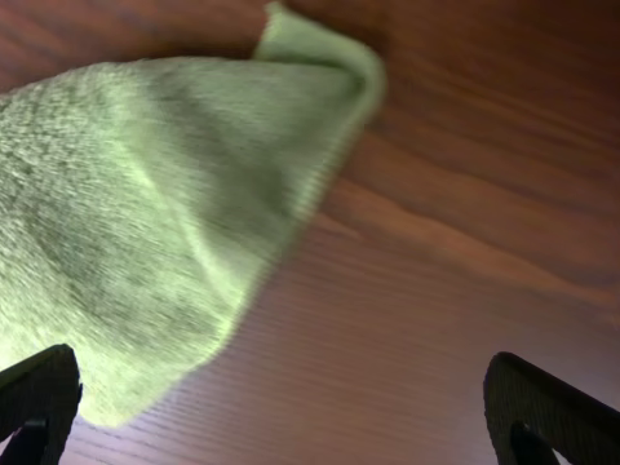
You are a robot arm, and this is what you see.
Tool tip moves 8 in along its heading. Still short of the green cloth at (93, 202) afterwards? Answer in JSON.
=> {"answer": false}
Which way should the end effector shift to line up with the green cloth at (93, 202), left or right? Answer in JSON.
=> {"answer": "left"}
